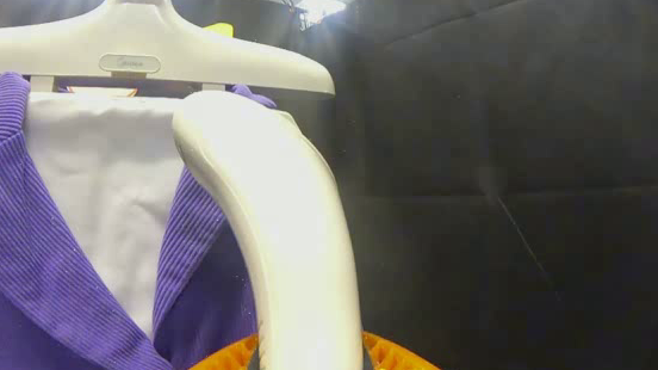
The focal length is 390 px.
<question>Where in the image can you see a purple jacket?</question>
<answer>(12, 279)</answer>
<question>Which of these two is further from the camera: point (366, 32), the garment steamer?</question>
<answer>point (366, 32)</answer>
